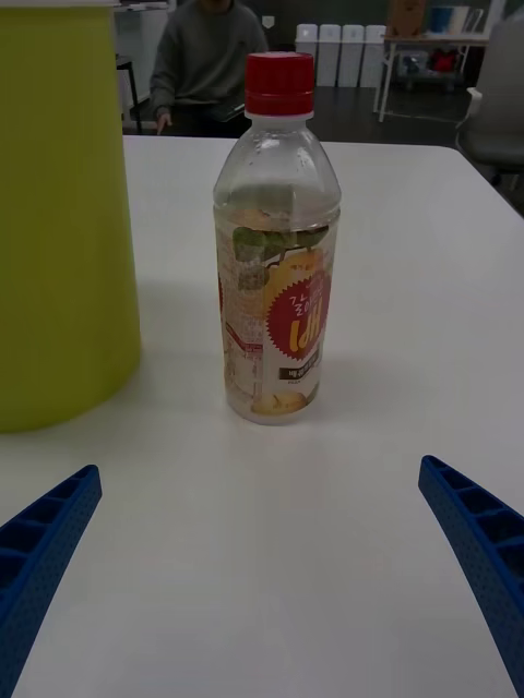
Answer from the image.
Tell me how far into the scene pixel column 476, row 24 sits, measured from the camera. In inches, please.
136.1 inches
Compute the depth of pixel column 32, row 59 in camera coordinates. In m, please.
0.173 metres
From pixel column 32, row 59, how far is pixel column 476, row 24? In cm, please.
456.0 centimetres
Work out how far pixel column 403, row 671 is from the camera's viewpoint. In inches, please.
7.1 inches
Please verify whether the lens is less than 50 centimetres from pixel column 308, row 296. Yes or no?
yes
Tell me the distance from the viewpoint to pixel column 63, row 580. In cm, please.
21.1 centimetres
